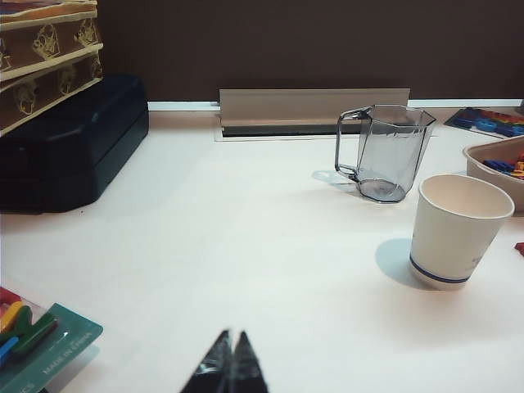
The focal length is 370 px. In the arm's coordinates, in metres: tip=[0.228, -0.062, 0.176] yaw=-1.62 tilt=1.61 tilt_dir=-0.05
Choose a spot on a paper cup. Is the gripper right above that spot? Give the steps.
Paper cup: pixel (458, 233)
Where the gripper would land: below the image
Gap right in the image ≈ 0.157 m
Gap up in the image ≈ 0.185 m
Image right, in the arm's axes = (cos(yaw), sin(yaw)) = (cos(-1.62), sin(-1.62)) = (-0.049, -0.999)
Image up, in the arm's axes = (-sin(yaw), cos(yaw)) = (0.999, -0.049)
Move = gap right × image right + gap up × image up = 0.157 × (-0.049, -0.999) + 0.185 × (0.999, -0.049) = (0.177, -0.166) m
Goal = tip + move = (0.228, -0.062) + (0.177, -0.166) = (0.405, -0.228) m
Length of the move = √(0.177² + (-0.166)²) = 0.243 m
Lined up (within 0.02 m)? 0.243 ≥ 0.02, so no
